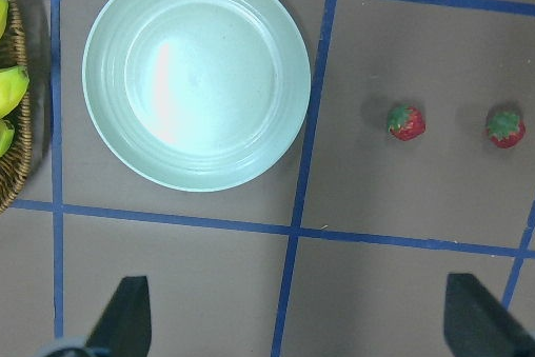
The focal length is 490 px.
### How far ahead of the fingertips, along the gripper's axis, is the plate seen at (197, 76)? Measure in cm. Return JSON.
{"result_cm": 30.0}

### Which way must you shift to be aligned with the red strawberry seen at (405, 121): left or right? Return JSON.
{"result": "right"}

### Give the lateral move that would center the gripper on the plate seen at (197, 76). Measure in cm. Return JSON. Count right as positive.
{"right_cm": -7.5}

